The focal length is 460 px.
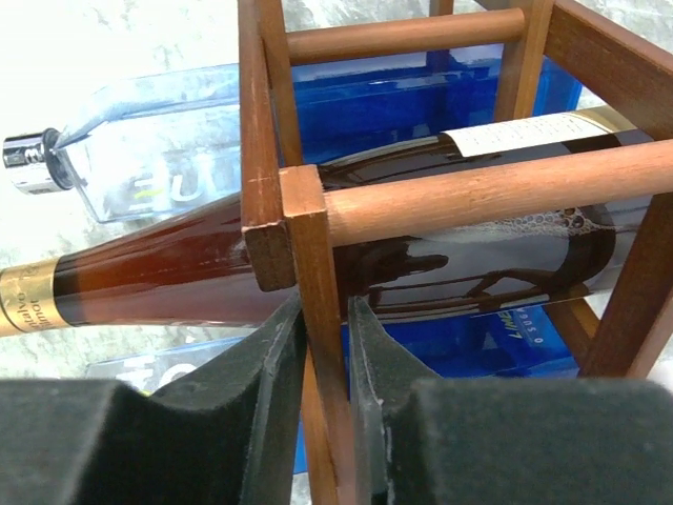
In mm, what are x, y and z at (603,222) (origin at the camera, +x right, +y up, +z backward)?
(93, 10, -157)

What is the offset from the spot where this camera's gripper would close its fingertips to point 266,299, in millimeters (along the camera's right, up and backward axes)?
(-23, 0, -25)

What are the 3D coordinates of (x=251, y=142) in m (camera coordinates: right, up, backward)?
(-0.021, 0.027, -0.114)

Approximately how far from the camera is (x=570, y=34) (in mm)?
167

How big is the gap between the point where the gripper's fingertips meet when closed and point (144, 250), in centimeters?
7.5

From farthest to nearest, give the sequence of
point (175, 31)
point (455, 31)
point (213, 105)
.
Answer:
point (175, 31), point (213, 105), point (455, 31)

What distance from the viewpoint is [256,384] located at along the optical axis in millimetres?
77

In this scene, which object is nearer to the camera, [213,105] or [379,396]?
[379,396]

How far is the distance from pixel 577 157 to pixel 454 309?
0.261 feet

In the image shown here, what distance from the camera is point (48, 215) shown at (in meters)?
0.318

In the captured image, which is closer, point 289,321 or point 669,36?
point 289,321

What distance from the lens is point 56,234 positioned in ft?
1.043

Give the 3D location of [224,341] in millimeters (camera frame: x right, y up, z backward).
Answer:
(-78, -62, -320)

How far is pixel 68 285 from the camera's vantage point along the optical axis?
17.2cm

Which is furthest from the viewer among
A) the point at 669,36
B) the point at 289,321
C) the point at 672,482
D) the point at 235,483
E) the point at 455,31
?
the point at 669,36

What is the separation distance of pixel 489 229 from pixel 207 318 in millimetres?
112

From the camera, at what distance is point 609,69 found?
15.1 cm

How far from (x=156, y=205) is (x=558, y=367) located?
0.236m

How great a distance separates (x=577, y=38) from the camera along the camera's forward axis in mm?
164

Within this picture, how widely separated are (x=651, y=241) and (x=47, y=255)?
0.346 metres

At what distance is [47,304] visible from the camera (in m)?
0.173

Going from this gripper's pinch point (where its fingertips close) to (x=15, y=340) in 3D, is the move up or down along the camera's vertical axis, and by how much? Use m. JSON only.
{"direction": "down", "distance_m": 0.042}

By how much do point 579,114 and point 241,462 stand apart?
6.63 inches

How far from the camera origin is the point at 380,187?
0.338 feet

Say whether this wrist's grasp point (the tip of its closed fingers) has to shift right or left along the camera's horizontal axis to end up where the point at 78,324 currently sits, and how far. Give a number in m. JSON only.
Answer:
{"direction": "left", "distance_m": 0.098}

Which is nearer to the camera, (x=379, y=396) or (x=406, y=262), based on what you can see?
(x=379, y=396)

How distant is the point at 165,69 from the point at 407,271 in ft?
0.871
